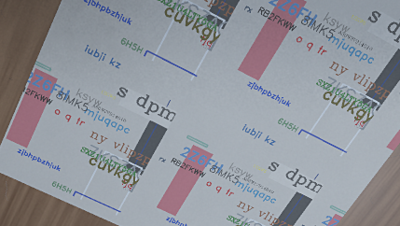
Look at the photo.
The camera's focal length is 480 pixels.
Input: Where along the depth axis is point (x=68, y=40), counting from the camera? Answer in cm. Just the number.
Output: 26.1
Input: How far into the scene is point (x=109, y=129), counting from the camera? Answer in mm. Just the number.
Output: 280
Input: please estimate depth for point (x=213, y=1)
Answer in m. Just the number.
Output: 0.256
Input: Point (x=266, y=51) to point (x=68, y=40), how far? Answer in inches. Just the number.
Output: 4.3
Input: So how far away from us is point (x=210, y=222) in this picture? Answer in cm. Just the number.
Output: 30.6
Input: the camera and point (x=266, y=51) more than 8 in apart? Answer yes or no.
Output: yes
